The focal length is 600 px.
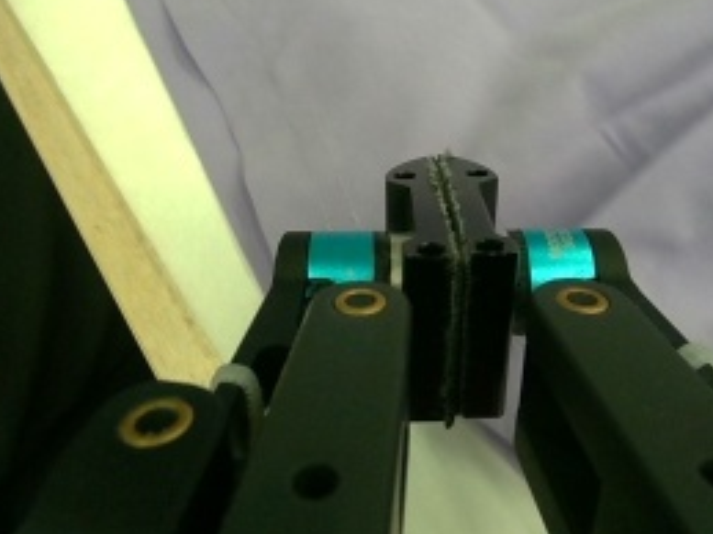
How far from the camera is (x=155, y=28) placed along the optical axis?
6.98 inches

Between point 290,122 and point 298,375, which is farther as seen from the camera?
point 290,122

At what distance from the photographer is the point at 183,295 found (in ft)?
0.458

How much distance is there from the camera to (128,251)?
15.5cm

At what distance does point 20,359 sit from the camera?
11.08 inches

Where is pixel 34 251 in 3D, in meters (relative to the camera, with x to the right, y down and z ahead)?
(-0.149, -0.007, 0.284)

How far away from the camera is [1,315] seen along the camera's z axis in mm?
278

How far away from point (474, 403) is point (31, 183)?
269 millimetres

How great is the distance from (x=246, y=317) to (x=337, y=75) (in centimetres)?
7.1

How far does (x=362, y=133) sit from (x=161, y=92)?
60mm

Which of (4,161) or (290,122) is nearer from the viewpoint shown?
(290,122)

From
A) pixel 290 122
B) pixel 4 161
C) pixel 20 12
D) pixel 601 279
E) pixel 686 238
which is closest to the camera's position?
pixel 601 279

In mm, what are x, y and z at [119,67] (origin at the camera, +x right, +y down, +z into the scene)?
(-68, -58, 173)

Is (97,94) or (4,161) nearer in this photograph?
(97,94)

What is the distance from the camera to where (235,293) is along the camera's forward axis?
13.8cm

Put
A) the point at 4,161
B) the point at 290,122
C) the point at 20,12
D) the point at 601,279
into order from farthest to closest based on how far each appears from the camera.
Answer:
the point at 4,161, the point at 20,12, the point at 290,122, the point at 601,279

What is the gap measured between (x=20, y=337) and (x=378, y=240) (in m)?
0.247

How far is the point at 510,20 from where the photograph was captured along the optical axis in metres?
0.161

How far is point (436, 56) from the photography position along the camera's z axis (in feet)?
0.523

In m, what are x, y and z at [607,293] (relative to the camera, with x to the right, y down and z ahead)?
(0.032, 0.003, 0.074)

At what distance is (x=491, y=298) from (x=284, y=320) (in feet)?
0.094

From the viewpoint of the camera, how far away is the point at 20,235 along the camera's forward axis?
11.15 inches

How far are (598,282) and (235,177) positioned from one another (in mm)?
97
